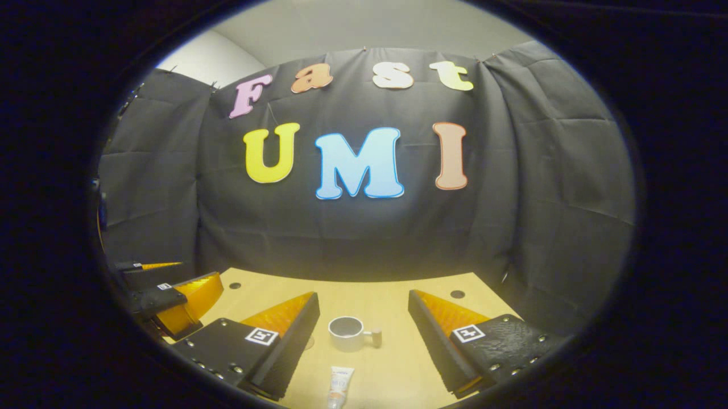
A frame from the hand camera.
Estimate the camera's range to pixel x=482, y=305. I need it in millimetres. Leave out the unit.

412

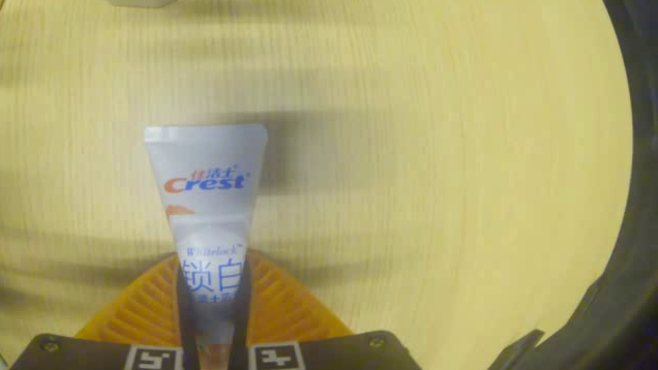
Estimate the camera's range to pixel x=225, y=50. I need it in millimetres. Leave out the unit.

127

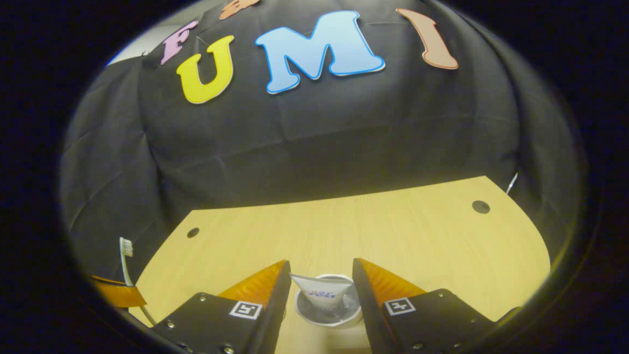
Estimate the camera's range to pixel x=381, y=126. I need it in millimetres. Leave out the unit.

442

